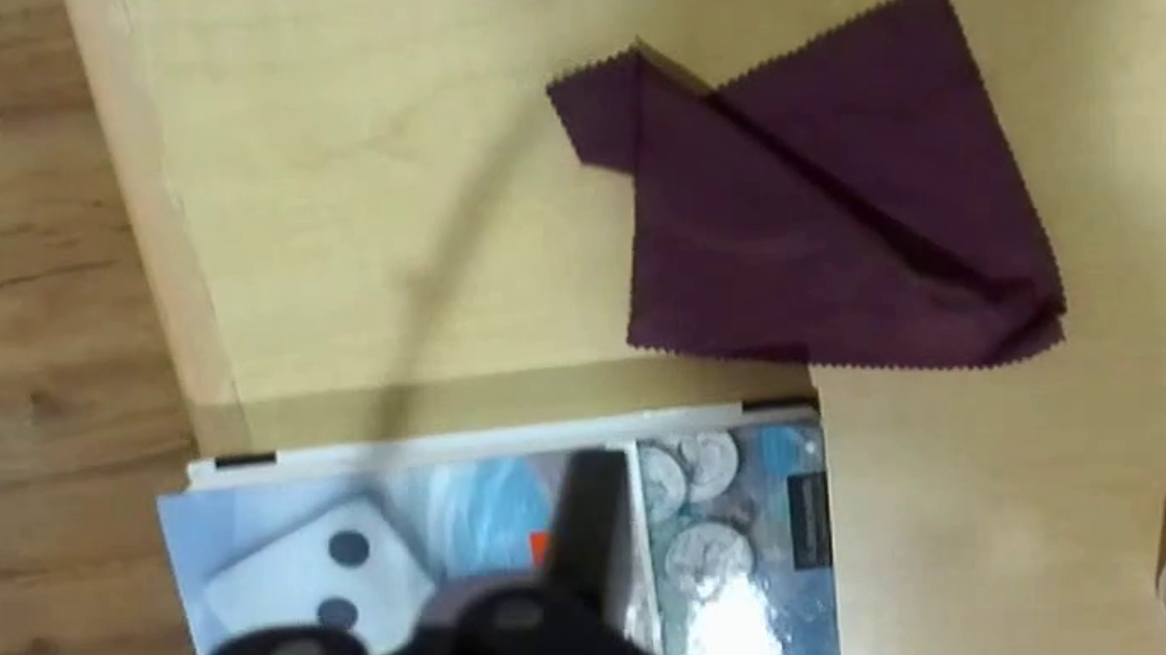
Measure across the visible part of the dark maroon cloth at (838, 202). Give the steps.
Actual size: about 14.3 cm
Edges: (633, 249), (1014, 162)
Size in pixels = sqrt((1014 - 633)^2 + (249 - 162)^2) = 391 px
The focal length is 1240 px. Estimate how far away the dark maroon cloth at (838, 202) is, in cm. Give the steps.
Distance from the camera = focal length * actual size / size in pixels = 1240 * 14.3 / 391 = 45.4 cm
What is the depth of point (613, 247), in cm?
45.4
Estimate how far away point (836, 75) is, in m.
0.439
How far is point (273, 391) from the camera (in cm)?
46.0
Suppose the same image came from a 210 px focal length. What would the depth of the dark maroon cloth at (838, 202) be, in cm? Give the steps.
Distance from the camera = focal length * actual size / size in pixels = 210 * 14.3 / 391 = 7.7 cm
